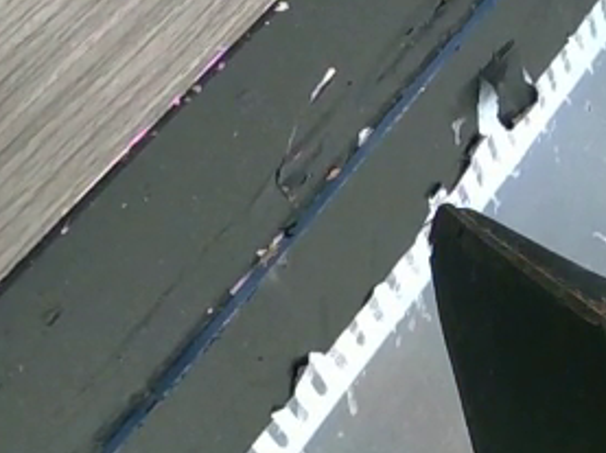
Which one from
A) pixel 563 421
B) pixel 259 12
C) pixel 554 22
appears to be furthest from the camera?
pixel 554 22

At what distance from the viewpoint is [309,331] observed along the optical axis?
28.4cm

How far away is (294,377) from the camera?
0.932ft

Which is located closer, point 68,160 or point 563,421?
point 563,421

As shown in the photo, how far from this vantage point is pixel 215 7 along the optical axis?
226 millimetres

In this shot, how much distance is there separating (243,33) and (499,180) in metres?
0.14

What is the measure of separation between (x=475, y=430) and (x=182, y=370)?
0.13m

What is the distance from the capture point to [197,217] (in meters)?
0.24

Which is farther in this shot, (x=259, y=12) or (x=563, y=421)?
(x=259, y=12)

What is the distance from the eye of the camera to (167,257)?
237 millimetres

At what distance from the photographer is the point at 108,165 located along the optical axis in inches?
8.50

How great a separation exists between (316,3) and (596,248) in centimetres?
21.3

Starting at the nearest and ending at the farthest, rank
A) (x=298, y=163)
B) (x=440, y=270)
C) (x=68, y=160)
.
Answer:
(x=440, y=270), (x=68, y=160), (x=298, y=163)

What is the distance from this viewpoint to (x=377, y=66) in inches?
10.90

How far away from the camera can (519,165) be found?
0.34 meters

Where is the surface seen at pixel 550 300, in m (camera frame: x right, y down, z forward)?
(0.029, 0.008, 0.106)

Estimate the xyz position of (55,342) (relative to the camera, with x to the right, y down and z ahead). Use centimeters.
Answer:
(-6.3, 3.0, 21.9)

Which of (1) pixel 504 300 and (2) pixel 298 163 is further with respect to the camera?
(2) pixel 298 163

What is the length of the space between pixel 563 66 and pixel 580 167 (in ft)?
0.17

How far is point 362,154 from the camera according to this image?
0.919ft

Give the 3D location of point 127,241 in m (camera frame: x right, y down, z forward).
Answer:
(-0.047, 0.004, 0.227)

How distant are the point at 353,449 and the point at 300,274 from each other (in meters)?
0.08

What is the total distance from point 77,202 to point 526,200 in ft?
0.66
